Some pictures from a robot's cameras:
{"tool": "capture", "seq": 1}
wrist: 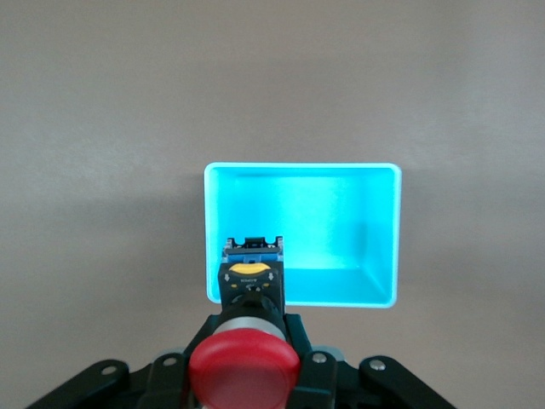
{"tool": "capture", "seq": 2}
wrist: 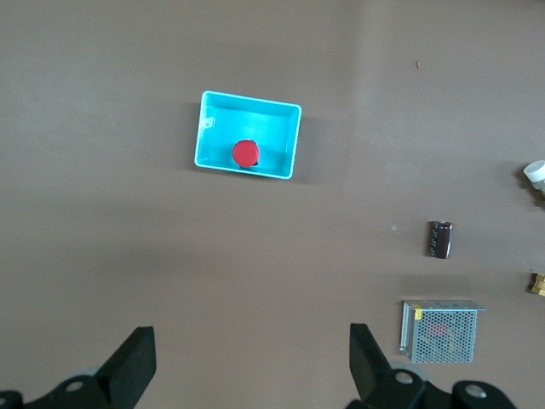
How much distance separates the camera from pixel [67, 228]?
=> About 551 mm.
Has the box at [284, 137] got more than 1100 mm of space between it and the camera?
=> no
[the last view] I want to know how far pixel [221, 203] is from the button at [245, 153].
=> Looks like 121 mm.
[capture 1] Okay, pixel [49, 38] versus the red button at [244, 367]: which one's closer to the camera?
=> The red button at [244, 367].
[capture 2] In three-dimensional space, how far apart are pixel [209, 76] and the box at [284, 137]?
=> ~156 mm
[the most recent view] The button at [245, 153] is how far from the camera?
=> 467 mm, roughly.
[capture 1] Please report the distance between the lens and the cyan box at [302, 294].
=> That's 263 mm.
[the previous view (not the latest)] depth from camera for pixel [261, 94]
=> Around 301 mm.
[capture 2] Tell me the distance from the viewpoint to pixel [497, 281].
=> Somewhere near 590 mm.
